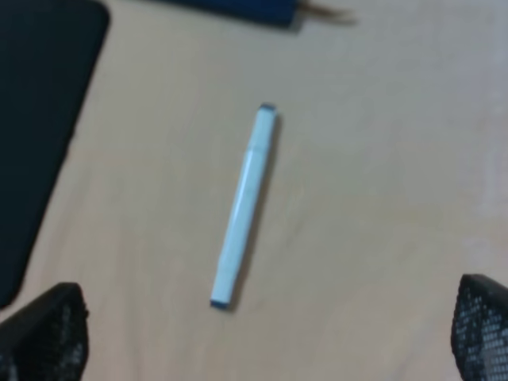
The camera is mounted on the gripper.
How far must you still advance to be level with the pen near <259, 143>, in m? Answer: 0.220m
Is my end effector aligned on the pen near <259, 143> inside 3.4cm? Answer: Yep
